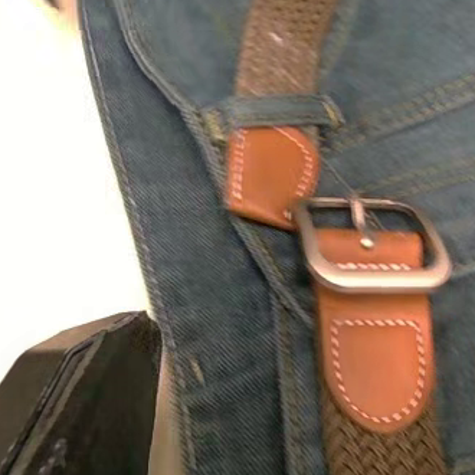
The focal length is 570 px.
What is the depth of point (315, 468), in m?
0.12
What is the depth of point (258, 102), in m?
0.16
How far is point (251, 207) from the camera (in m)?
0.14
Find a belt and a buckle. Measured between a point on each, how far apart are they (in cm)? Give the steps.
Belt: pixel (377, 277), depth ≈ 12.9 cm
Buckle: pixel (422, 279), depth ≈ 13.1 cm
Offset across the image ≈ 1.1 cm
Depth offset = 13.1 - 12.9 = 0.2 cm
Total distance = sqrt(offset across the image^2 + depth offset^2) = sqrt(1.1^2 + 0.2^2) = 1.1 cm
